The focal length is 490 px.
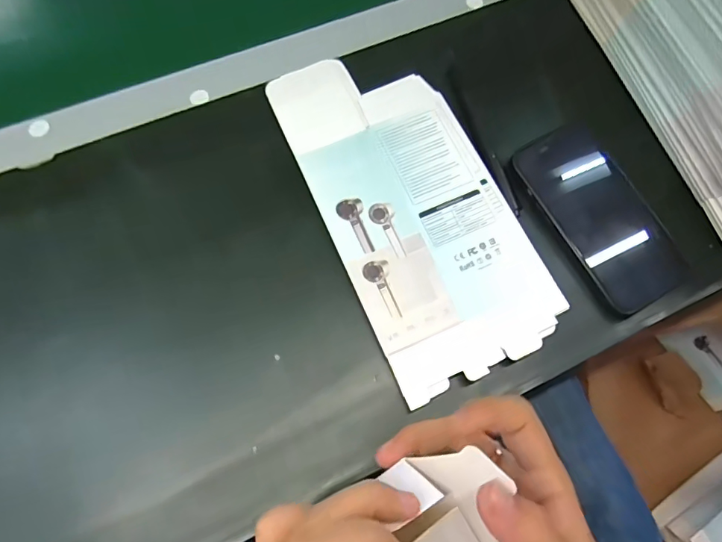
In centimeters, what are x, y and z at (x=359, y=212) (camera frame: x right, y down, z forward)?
(0.0, -4.2, 34.9)

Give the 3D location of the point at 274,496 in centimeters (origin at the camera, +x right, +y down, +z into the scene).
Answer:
(-5.3, 13.9, 30.7)

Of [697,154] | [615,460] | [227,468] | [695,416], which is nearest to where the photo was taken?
[227,468]

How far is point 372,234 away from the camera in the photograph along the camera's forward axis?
13.53 inches

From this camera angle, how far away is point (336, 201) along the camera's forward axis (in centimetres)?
35.4

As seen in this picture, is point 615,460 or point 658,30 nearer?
point 658,30

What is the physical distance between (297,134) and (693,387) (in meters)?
1.03

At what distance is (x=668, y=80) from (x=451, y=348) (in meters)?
0.27

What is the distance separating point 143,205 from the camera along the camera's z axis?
37.1 centimetres

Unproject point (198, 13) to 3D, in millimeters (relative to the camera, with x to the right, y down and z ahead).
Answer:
(-257, -413, 806)

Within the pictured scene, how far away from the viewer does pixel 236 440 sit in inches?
12.60

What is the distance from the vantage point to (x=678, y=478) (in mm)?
969

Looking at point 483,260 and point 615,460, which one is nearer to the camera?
point 483,260

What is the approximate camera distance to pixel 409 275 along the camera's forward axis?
33.5cm

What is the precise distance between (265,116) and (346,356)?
193 mm

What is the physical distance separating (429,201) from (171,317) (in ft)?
0.65

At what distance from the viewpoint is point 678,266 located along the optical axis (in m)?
0.34

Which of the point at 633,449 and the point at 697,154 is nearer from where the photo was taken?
the point at 697,154

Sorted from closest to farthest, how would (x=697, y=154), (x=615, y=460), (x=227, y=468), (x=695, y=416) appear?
(x=227, y=468), (x=697, y=154), (x=615, y=460), (x=695, y=416)

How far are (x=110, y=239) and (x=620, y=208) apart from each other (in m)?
0.38

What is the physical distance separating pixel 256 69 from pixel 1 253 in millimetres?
230

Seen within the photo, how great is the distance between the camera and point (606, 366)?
3.289ft

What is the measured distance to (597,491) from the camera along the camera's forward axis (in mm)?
437
